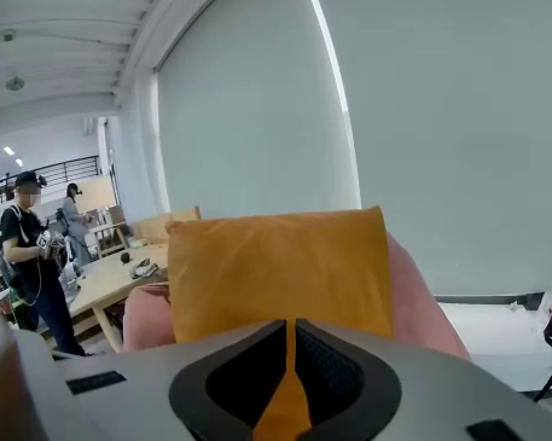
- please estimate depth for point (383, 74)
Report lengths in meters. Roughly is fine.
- Close to 0.50 m.
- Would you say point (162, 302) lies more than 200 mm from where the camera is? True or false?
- true
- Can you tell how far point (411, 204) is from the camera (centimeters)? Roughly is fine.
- Depth: 57 cm.
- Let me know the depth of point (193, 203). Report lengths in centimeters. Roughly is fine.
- It's 144 cm away.
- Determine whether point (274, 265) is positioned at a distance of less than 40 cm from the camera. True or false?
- true
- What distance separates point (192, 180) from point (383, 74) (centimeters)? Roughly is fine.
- Roughly 138 cm in a straight line.
